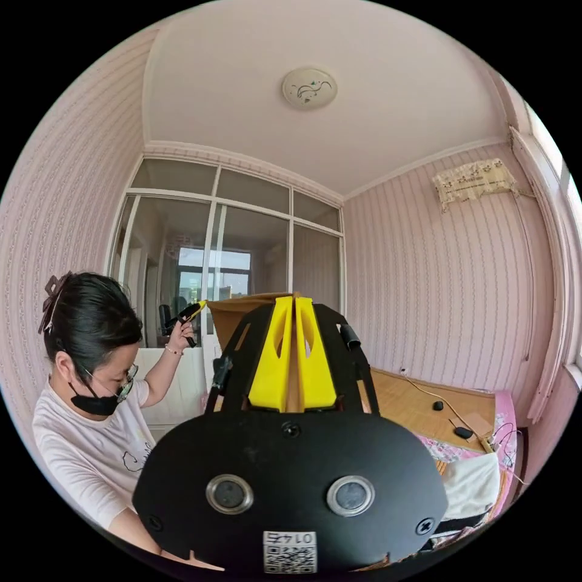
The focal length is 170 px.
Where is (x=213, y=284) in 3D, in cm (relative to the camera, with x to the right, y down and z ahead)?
(-79.1, -13.2, 158.9)

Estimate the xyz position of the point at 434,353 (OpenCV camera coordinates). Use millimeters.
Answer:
(1409, 553, 1280)

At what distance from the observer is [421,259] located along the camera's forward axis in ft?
4.60

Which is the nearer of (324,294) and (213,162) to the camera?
(213,162)

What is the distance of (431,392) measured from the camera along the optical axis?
1.04 metres

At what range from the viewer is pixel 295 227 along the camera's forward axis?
2.02 meters

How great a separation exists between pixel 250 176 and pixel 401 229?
180.5 cm

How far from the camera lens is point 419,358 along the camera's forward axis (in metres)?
1.41

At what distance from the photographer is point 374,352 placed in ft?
6.25

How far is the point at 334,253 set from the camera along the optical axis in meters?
2.31

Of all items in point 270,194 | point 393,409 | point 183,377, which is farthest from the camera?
point 270,194

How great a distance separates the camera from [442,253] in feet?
3.93

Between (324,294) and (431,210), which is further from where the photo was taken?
(324,294)

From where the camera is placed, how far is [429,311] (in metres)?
1.35

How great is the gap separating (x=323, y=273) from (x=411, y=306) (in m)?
1.19

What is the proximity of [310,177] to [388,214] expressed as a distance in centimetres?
109.3

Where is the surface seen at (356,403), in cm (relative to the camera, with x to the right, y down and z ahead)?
(2.5, 4.1, 5.5)

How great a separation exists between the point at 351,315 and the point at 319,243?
1066 mm

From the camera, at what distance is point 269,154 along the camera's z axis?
1510 mm

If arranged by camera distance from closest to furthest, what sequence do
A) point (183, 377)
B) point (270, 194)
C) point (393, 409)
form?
1. point (393, 409)
2. point (183, 377)
3. point (270, 194)

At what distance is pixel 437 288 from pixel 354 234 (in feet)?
4.15

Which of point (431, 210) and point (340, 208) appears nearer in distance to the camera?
point (431, 210)

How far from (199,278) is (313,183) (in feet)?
6.09
